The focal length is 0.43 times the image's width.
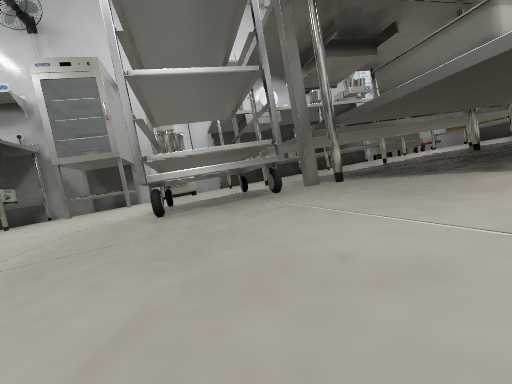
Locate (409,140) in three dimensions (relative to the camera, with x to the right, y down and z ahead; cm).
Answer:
(249.3, -83.6, 372.2)

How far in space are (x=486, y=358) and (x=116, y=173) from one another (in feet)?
11.755

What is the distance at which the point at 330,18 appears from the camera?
122.3 centimetres

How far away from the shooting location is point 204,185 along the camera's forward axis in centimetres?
340.2

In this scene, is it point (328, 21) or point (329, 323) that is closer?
point (329, 323)

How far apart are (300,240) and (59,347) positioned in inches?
8.16

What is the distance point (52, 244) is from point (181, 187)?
1973 millimetres

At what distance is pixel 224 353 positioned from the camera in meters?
0.106

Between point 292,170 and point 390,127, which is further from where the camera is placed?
point 292,170

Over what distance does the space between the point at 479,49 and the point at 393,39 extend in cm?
145.9

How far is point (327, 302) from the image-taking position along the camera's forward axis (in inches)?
5.17

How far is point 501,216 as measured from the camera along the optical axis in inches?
8.53

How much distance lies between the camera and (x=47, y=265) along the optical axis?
1.177 ft

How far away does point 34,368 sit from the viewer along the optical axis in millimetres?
120

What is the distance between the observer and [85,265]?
316 millimetres

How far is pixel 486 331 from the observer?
9.3cm

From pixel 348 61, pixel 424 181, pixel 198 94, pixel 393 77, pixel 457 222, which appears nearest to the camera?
pixel 457 222

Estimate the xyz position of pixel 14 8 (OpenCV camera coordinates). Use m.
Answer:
(-2.652, -2.015, 2.516)

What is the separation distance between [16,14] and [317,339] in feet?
13.833

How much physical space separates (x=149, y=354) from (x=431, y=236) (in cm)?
22.7

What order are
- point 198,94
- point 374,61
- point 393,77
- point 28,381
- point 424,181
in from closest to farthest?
point 28,381 → point 424,181 → point 393,77 → point 198,94 → point 374,61

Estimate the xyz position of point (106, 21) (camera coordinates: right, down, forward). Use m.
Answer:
(-0.458, -0.523, 0.703)

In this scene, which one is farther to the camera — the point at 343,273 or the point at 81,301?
the point at 81,301
